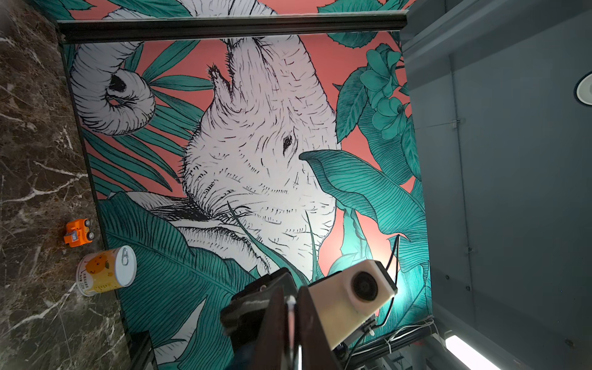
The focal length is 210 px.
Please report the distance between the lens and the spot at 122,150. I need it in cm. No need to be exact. I'd estimate 54 cm.
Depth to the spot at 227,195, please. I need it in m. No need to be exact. 0.60 m or so.
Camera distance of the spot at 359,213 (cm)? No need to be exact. Close to 69 cm.
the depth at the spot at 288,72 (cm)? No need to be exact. The depth is 63 cm.
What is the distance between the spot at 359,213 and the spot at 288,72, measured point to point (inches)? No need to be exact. 19 in
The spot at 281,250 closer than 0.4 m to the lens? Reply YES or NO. NO
